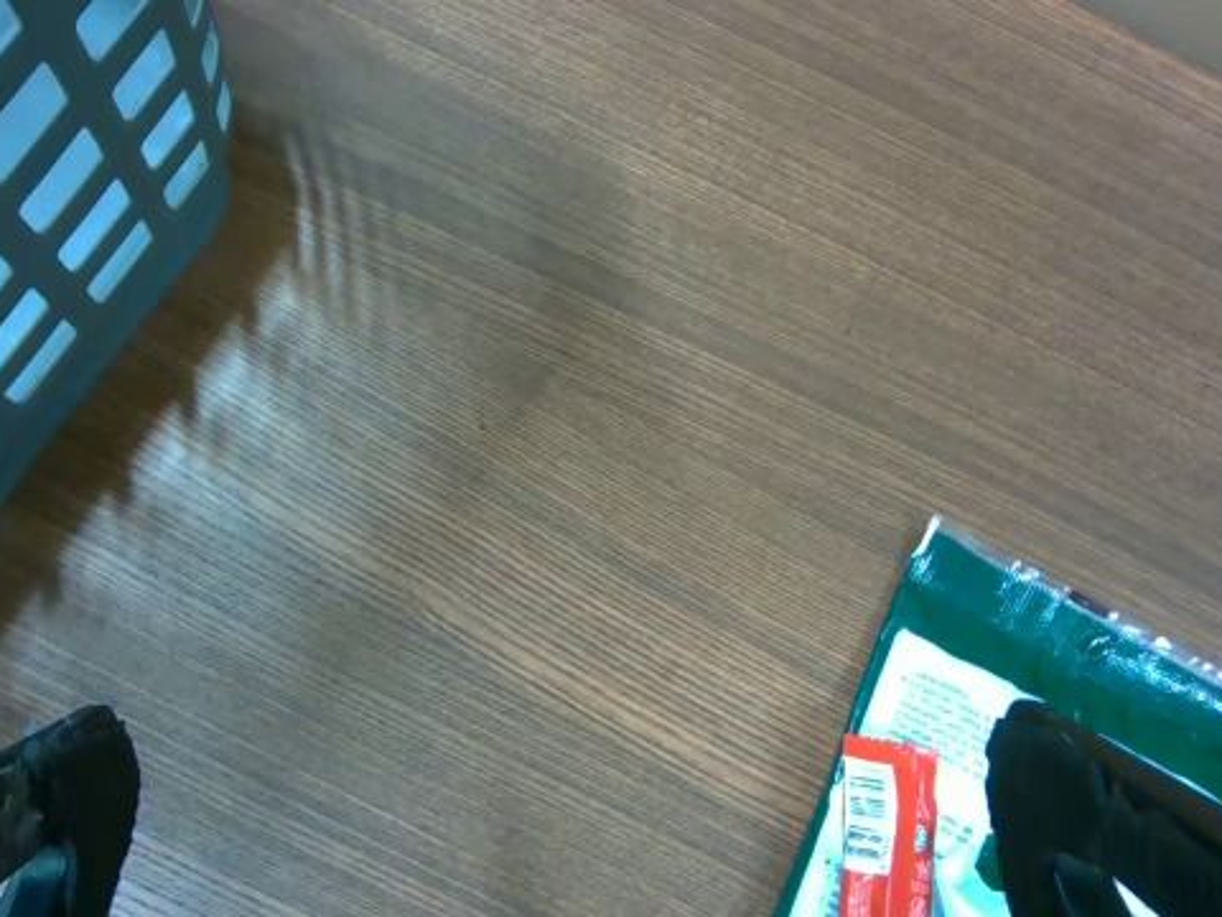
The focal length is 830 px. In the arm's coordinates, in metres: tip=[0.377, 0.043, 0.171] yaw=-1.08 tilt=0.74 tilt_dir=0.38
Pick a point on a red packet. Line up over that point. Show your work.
Red packet: pixel (889, 811)
Spot straight below the gripper: (503, 716)
Offset right in the image ≈ 0.129 m
Offset up in the image ≈ -0.029 m
Image right, in the arm's axes = (cos(yaw), sin(yaw)) = (cos(-1.08), sin(-1.08)) = (0.471, -0.882)
Image up, in the arm's axes = (-sin(yaw), cos(yaw)) = (0.882, 0.471)
Move = offset right · image right + offset up · image up = 0.129 · (0.471, -0.882) + (-0.029) · (0.882, 0.471) = (0.035, -0.127) m
New position = tip + move = (0.377, 0.043) + (0.035, -0.127) = (0.412, -0.084) m
Length of the move = √(0.035² + (-0.127)²) = 0.132 m
Lined up already (within 0.02 m)? 0.132 ≥ 0.02, so no
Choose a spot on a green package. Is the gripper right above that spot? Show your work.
Green package: pixel (999, 638)
Spot straight below the gripper: (503, 716)
Offset right in the image ≈ 0.175 m
Offset up in the image ≈ 0.028 m
Image right, in the arm's axes = (cos(yaw), sin(yaw)) = (cos(-1.08), sin(-1.08)) = (0.471, -0.882)
Image up, in the arm's axes = (-sin(yaw), cos(yaw)) = (0.882, 0.471)
Move = offset right · image right + offset up · image up = 0.175 · (0.471, -0.882) + 0.028 · (0.882, 0.471) = (0.107, -0.141) m
New position = tip + move = (0.377, 0.043) + (0.107, -0.141) = (0.484, -0.098) m
Length of the move = √(0.107² + (-0.141)²) = 0.177 m
Lined up (within 0.02 m)? 0.177 ≥ 0.02, so no
